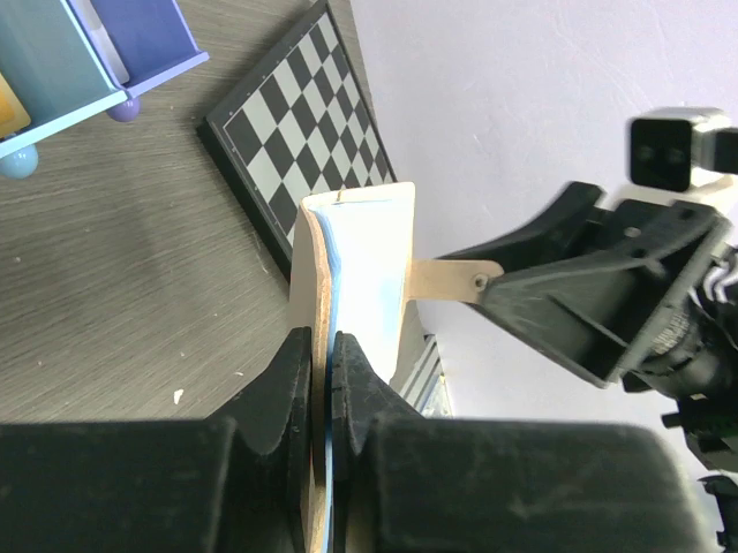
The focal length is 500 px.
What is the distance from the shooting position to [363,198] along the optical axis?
0.678ft

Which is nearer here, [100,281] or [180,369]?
[100,281]

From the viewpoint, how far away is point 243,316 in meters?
0.392

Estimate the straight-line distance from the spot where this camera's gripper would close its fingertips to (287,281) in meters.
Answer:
0.313

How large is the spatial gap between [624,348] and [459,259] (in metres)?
0.090

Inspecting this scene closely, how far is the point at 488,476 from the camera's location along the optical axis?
0.032 meters

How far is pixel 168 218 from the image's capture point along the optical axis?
0.330 meters

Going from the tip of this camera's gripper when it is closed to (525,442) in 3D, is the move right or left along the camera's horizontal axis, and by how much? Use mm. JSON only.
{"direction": "right", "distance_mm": 26}

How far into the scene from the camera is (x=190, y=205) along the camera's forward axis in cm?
35.2

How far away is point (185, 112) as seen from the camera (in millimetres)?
358

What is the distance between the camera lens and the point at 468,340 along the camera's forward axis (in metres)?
0.835

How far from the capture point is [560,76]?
2.209 ft

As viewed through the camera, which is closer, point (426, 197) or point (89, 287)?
point (89, 287)

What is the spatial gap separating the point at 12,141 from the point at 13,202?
87 mm

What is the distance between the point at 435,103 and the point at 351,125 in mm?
193

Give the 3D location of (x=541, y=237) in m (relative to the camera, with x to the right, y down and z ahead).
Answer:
(0.096, -0.022, 0.288)

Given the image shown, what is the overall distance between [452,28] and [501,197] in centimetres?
24.4

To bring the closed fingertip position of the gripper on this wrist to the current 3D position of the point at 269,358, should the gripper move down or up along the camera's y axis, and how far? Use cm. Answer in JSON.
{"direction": "down", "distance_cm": 5.1}

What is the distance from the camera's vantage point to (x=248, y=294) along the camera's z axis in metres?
0.402

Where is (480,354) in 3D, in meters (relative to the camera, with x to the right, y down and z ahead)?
(0.180, 0.128, 0.836)

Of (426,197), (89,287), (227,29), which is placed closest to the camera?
(89,287)

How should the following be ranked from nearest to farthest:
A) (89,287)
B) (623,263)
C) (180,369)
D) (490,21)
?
(623,263), (89,287), (180,369), (490,21)

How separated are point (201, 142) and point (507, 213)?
1.626ft

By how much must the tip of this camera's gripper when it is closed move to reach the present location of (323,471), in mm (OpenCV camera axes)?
(6, 24, -40)

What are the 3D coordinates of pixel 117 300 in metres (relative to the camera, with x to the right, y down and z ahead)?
(-0.150, 0.014, 0.283)

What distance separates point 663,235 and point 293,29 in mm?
392

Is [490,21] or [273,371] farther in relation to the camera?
[490,21]
